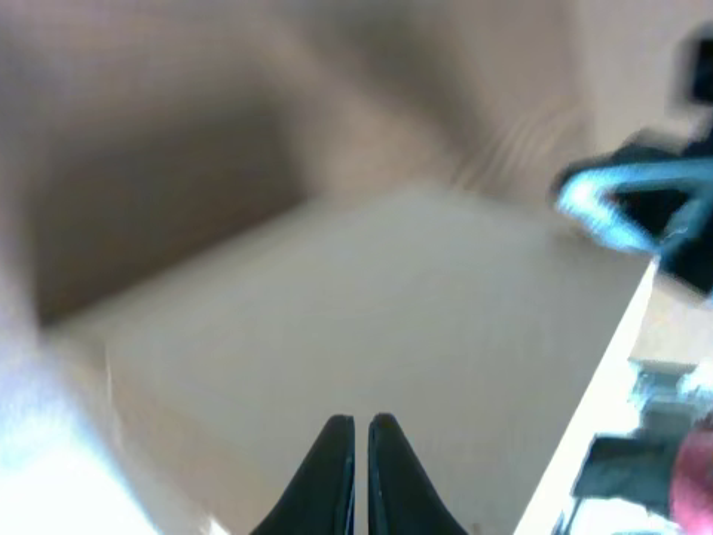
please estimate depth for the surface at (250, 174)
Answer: 321 millimetres
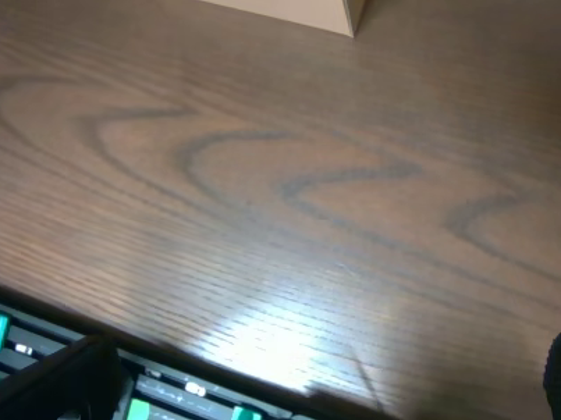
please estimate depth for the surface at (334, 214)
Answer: 365 millimetres
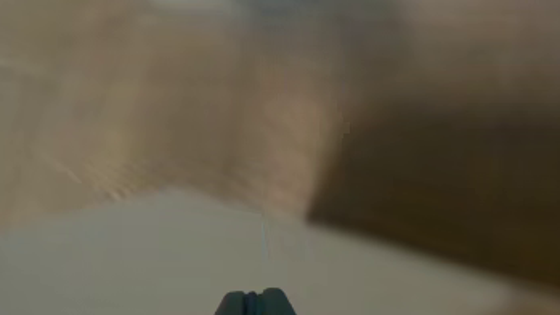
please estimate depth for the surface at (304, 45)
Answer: 391 millimetres
